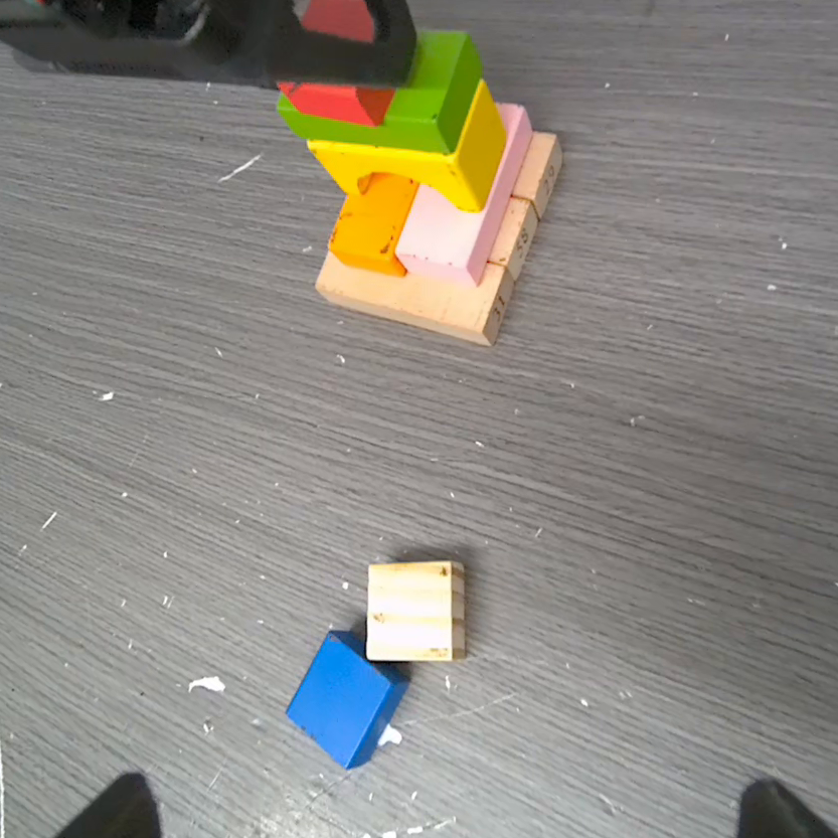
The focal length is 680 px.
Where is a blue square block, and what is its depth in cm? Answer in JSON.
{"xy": [343, 703], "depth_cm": 22.0}
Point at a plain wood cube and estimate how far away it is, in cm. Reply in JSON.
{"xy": [417, 628], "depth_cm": 21.8}
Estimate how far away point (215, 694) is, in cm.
25.4
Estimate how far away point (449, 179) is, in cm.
21.7
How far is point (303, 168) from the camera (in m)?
0.305
